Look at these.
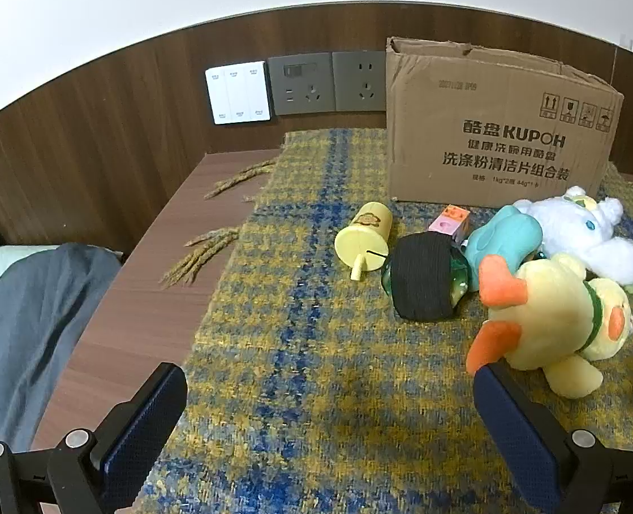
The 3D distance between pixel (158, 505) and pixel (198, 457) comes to 1.6 inches.
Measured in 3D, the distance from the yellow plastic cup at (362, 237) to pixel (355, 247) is 0.5 inches.
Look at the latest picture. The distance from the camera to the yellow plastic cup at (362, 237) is 10.2 inches.
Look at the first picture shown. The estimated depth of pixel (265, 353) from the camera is 9.0 inches.
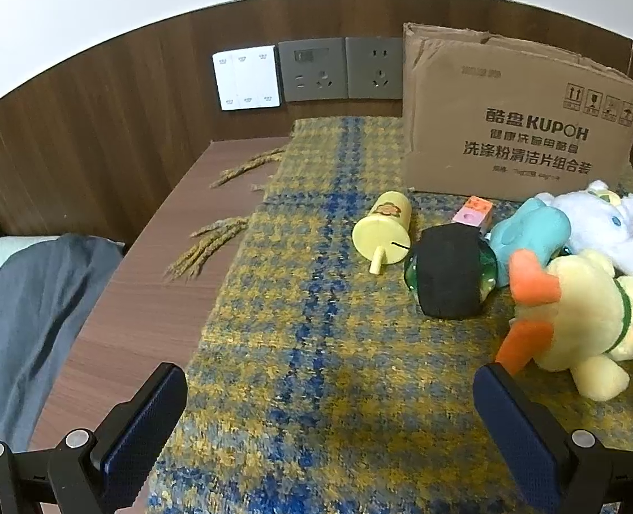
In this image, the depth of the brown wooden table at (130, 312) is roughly 10.5 inches.
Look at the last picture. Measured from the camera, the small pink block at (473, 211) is 9.5 inches away.
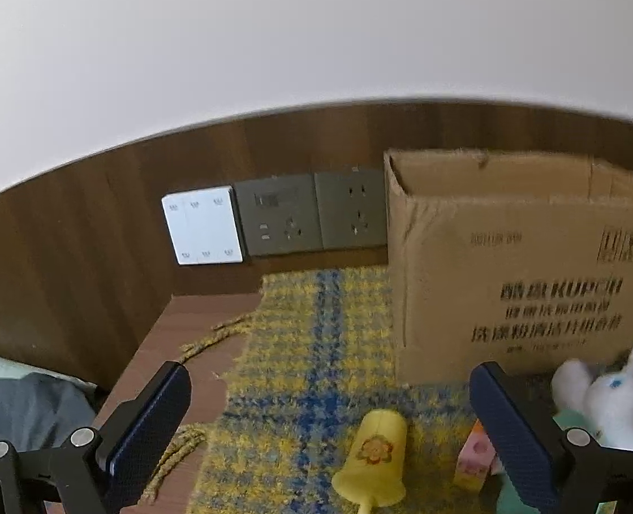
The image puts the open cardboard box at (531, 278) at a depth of 7.4 inches.
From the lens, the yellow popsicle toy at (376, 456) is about 6.6 inches away.
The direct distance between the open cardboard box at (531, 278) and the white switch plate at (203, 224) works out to 12.7 inches.
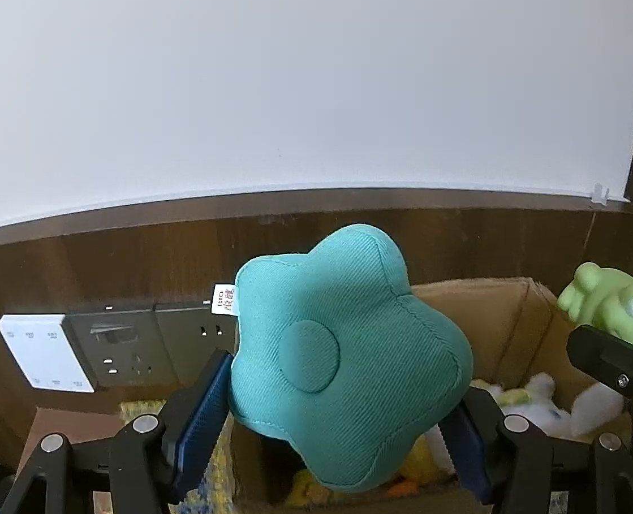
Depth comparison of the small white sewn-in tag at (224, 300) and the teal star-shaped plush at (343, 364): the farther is the small white sewn-in tag.
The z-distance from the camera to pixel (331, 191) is 10.1 inches.
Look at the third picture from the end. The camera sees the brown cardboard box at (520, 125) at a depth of 9.7 inches.
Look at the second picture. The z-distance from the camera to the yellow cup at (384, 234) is 9.6 inches.
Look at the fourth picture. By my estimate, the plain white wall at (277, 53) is 8.5 inches from the camera.
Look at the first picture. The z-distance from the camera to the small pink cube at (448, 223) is 10.1 inches.
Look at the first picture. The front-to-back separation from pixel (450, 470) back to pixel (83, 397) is 2.6 inches.
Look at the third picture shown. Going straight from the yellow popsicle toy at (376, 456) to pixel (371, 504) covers 1.3 inches.
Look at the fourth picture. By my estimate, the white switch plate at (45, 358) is 9.4 inches from the camera.
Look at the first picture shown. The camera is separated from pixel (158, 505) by 5.9 inches.
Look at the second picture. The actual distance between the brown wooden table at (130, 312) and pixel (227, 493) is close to 7.1 inches.
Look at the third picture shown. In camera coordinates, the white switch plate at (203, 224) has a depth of 14.7 inches.
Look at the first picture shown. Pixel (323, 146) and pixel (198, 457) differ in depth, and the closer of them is pixel (198, 457).
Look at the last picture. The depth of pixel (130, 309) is 9.5 inches.
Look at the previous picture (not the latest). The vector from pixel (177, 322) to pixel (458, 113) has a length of 15.1 inches.
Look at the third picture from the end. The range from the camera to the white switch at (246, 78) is 16.2 inches.
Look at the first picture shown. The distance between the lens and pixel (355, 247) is 10.5 inches.
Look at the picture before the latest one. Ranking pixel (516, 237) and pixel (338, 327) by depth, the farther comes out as pixel (338, 327).
